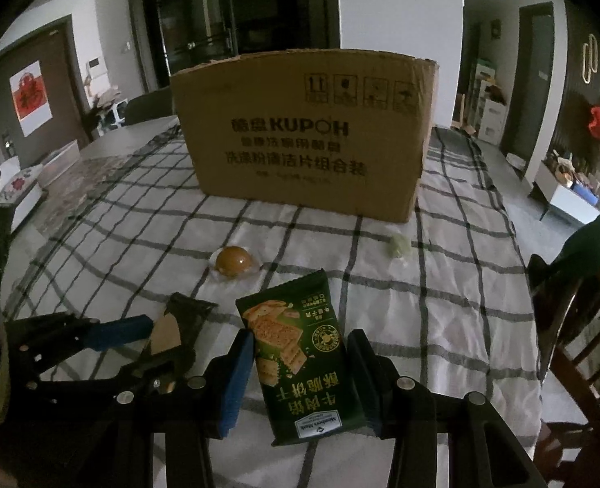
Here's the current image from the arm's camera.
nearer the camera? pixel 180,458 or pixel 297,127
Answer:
Pixel 180,458 is nearer the lens.
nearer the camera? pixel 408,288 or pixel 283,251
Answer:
Pixel 408,288 is nearer the lens.
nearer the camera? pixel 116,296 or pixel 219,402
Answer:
Pixel 219,402 is nearer the lens.
